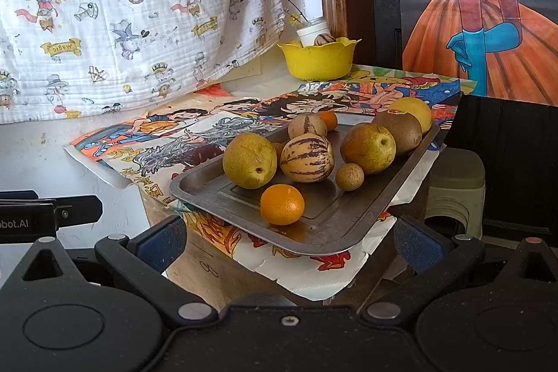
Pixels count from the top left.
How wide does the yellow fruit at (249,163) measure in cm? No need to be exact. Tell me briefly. Around 5 centimetres across.
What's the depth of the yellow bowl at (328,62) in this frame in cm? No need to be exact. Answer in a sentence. It's 76 centimetres away.
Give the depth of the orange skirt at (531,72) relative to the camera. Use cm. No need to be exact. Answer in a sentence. It's 80 centimetres away.
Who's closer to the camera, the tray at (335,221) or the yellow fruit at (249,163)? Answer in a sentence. The tray is nearer the lens.
